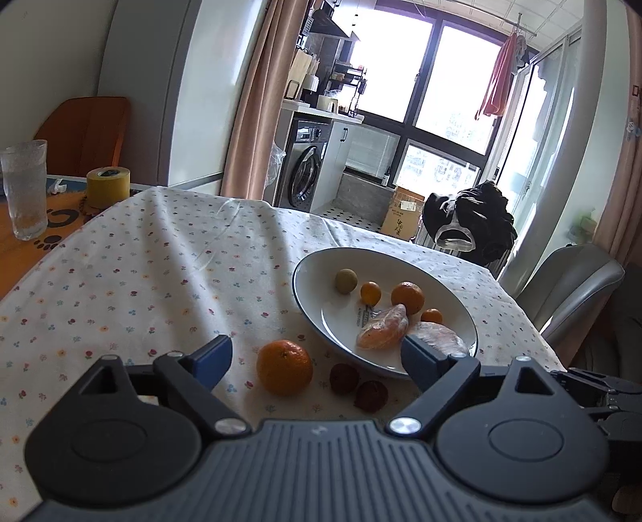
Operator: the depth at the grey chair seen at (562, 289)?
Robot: 0.90 m.
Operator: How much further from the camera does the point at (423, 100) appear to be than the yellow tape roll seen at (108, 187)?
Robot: 1.96 m.
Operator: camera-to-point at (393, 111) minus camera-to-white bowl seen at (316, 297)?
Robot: 2.21 m.
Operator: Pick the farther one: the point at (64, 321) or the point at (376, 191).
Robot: The point at (376, 191).
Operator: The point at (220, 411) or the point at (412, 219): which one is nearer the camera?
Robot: The point at (220, 411).
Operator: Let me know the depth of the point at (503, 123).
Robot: 1.92 m.
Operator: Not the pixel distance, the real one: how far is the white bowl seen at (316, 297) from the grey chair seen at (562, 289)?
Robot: 1.14 m.
